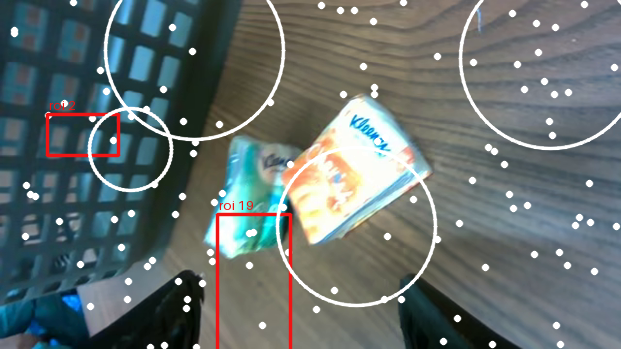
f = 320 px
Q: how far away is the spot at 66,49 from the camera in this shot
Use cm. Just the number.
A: 20.8
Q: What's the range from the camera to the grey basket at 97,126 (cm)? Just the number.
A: 24.1
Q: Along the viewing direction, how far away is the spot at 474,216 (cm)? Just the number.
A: 15.1
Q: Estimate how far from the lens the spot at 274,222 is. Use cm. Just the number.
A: 21.1
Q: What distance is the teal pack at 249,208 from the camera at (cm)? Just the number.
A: 19.3
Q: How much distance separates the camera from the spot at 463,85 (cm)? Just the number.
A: 16.1
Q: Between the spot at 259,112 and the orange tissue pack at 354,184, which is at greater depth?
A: spot at 259,112
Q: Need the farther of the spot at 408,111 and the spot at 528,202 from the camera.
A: spot at 408,111
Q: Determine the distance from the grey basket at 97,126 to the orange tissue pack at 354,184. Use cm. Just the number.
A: 20.6
